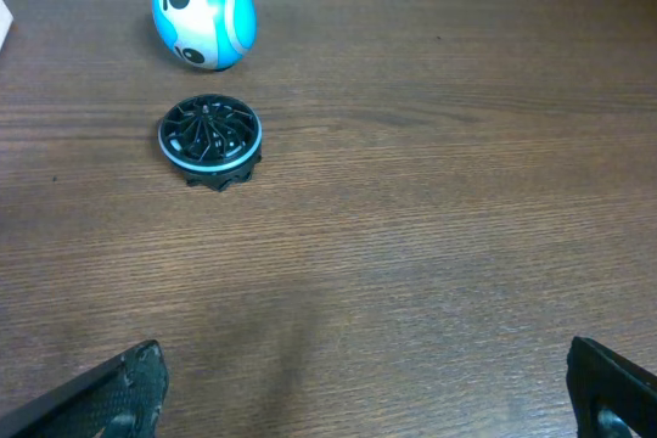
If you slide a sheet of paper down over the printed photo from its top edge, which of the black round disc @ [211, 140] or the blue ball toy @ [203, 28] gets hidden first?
the blue ball toy
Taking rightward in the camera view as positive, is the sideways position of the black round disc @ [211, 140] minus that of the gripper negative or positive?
negative
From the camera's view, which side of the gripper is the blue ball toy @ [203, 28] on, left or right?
left
